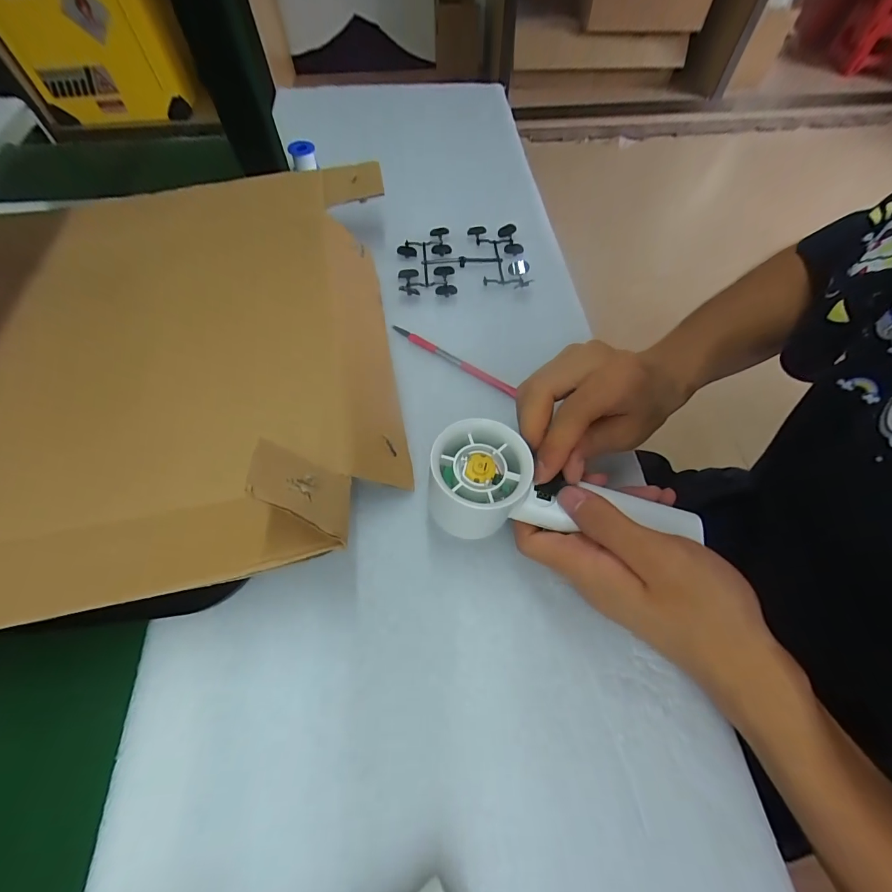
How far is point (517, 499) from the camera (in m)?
0.214
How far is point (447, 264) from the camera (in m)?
0.387
